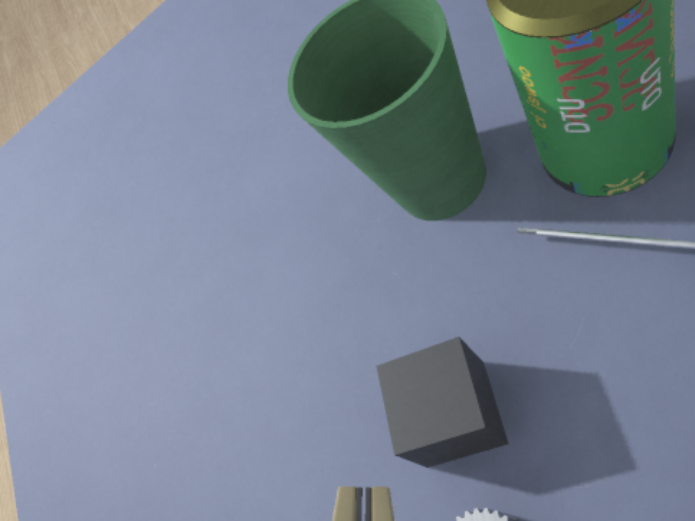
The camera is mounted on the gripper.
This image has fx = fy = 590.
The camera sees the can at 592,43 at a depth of 20.8 centimeters.
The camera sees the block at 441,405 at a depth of 25.1 centimeters.
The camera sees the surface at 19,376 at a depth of 45.2 centimeters.
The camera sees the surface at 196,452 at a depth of 34.9 centimeters.
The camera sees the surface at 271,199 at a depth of 40.9 centimeters.
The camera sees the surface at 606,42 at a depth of 20.8 centimeters.
